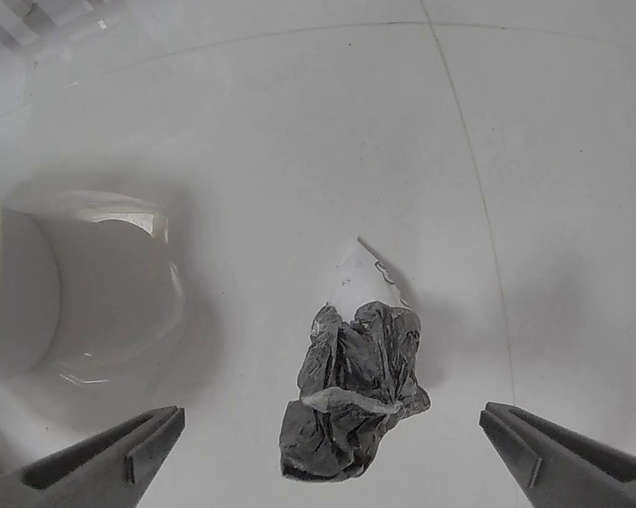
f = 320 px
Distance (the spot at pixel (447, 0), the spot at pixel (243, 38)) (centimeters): 25.7
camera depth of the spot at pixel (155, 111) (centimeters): 29.7
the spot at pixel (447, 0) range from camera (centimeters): 32.2
